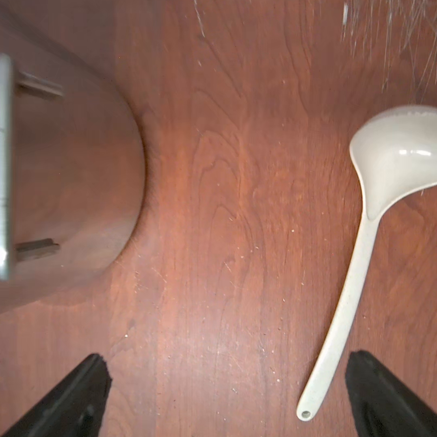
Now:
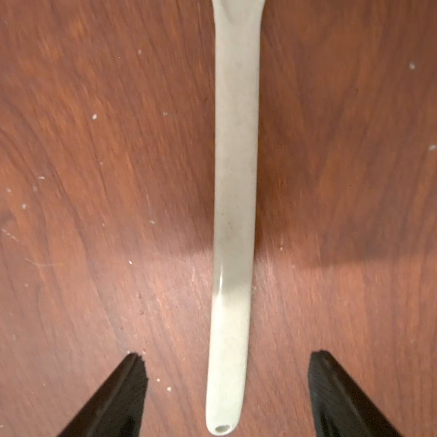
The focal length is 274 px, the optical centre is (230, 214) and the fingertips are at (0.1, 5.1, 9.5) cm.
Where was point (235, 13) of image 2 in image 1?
[370, 216]
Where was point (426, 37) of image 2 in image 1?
out of view
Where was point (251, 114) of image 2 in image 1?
[368, 253]
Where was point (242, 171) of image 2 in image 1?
[359, 276]
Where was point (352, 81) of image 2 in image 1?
[413, 252]
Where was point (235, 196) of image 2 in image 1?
[354, 285]
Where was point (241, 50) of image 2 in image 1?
[370, 229]
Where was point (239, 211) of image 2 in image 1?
[354, 292]
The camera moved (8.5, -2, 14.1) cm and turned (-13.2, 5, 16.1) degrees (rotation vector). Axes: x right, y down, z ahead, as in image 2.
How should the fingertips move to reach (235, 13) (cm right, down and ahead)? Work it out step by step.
Same point in image 1: (370, 216)
Lens distortion: small, but non-square pixels can throw off triangulation
Estimated depth ≈ 9.2 cm
Right of the camera ≈ 0.2 cm
Down from the camera ≈ -6.3 cm
Offset = (right, down, depth) − fingertips = (0.2, -6.3, 9.2) − (0.1, 5.1, 9.5) = (0.1, -11.4, -0.3) cm
Between the fingers? no
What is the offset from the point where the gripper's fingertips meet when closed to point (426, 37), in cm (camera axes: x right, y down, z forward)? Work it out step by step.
Same point in image 1: out of view, so can't triangulate
Estimated depth ≈ 9.6 cm
Right of the camera ≈ 6.9 cm
Down from the camera ≈ -5.7 cm
Offset = (right, down, depth) − fingertips = (6.9, -5.7, 9.6) − (0.1, 5.1, 9.5) = (6.8, -10.8, 0.1) cm
Between the fingers? no
